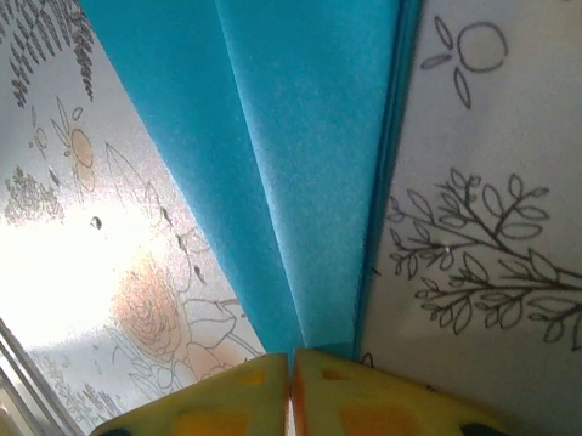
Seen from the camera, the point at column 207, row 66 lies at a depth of 0.08 metres.
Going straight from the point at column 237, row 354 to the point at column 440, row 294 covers 0.06 metres.
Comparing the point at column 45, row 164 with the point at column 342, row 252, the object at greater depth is the point at column 45, row 164.
